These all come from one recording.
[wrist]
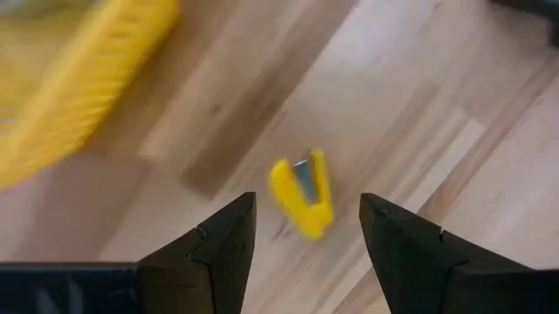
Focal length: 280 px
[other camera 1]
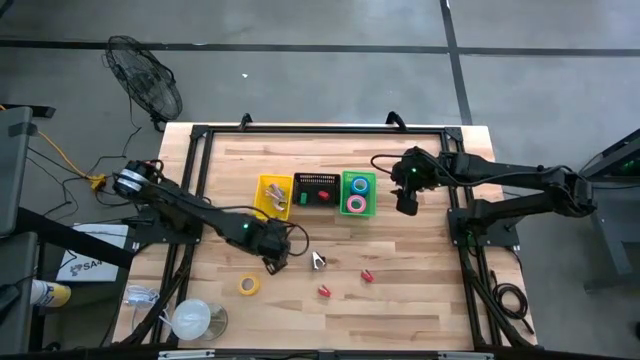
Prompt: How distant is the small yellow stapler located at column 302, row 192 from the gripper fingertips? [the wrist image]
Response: 1.2 inches.

